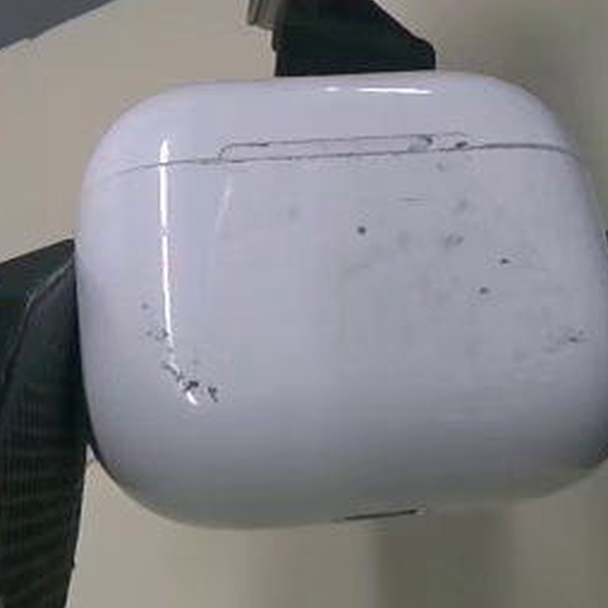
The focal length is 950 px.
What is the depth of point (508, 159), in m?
0.09
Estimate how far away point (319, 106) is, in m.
0.09
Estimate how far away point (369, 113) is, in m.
0.09
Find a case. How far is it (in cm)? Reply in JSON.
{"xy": [360, 300], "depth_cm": 8.1}
